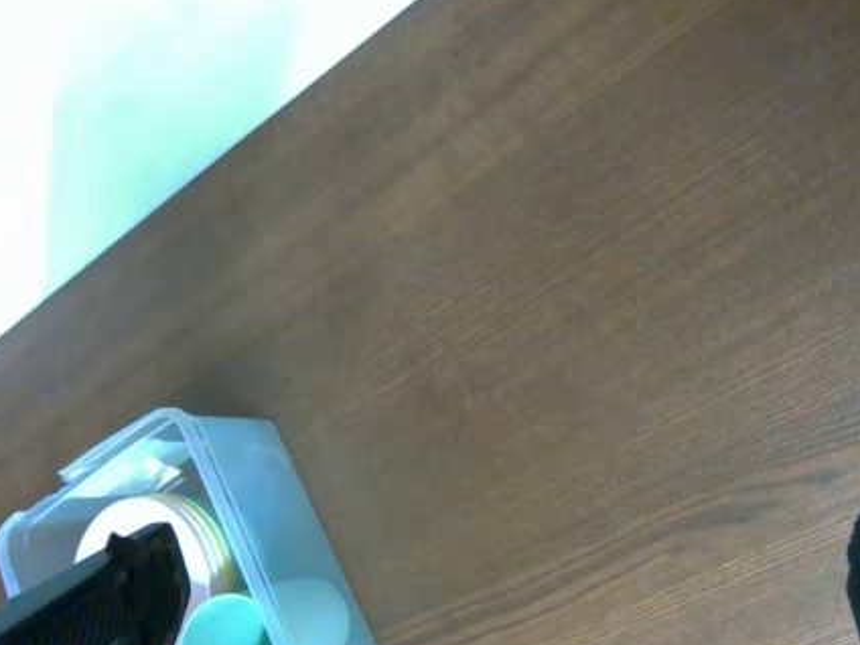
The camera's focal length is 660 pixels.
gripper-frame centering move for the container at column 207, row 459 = left by 18.0 cm; down by 17.2 cm
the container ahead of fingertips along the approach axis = 25.3 cm
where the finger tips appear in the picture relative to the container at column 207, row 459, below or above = below
